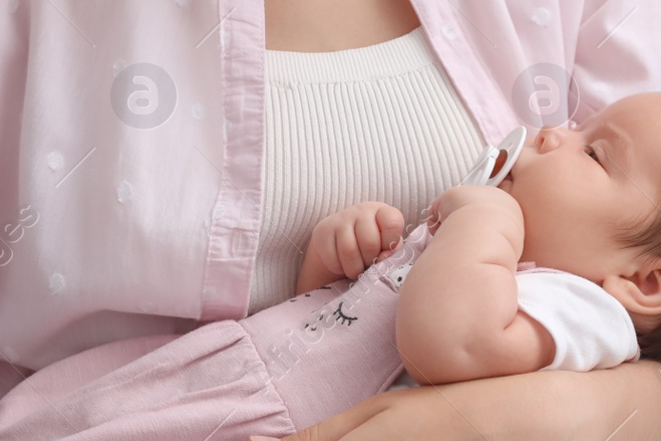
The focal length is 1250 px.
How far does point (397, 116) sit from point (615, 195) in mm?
177

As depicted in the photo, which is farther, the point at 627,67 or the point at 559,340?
the point at 627,67

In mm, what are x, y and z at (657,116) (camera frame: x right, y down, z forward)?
(241, -77, 927)

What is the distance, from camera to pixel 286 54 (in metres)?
0.96

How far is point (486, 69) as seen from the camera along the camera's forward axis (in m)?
1.03

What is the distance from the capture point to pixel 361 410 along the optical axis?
0.84m

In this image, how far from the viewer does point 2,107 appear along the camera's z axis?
3.02ft

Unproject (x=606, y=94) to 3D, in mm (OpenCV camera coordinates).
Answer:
(233, -105, 1065)

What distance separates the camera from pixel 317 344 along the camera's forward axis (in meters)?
0.86

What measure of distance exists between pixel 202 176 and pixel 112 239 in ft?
0.26

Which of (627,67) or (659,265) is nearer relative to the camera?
(659,265)

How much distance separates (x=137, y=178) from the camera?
2.92 feet

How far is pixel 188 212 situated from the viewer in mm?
893

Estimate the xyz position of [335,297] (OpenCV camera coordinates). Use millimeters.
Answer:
(4, 55, 895)

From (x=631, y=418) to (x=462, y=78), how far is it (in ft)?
0.97

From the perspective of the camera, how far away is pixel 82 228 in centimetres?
89

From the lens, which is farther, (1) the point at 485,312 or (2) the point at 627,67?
(2) the point at 627,67

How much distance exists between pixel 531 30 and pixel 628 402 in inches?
13.0

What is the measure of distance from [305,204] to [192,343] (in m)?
0.15

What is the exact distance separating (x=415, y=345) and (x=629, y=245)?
19cm

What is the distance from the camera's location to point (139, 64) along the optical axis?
92 cm
